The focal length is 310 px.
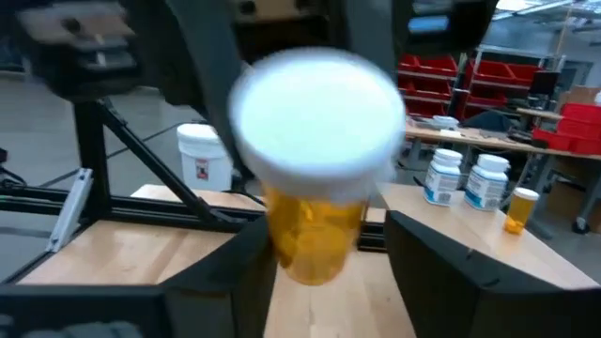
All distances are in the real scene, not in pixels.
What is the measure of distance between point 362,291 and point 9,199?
0.709m

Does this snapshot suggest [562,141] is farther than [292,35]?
Yes

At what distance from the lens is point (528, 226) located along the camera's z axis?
108.68 inches

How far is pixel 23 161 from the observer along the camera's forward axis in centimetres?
272.7

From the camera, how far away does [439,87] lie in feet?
13.860

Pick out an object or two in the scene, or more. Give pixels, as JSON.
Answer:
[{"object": "orange bottle", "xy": [315, 211]}]

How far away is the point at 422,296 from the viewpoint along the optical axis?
7.9 cm

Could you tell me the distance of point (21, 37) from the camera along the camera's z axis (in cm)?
10.0

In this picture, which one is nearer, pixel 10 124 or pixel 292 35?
pixel 292 35

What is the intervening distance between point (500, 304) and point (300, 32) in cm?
10.8

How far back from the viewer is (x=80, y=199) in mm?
540

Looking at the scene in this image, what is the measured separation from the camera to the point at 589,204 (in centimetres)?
275.0

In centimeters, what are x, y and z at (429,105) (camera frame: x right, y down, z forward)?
(181.9, -92.5, 429.6)

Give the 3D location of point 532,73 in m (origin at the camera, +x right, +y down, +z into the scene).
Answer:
(3.073, -1.289, 3.985)

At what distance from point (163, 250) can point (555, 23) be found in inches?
226.88

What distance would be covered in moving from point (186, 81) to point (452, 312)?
104 mm

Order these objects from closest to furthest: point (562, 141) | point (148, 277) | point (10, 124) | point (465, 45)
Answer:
point (465, 45) < point (148, 277) < point (562, 141) < point (10, 124)

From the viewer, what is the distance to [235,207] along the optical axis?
26.48 inches
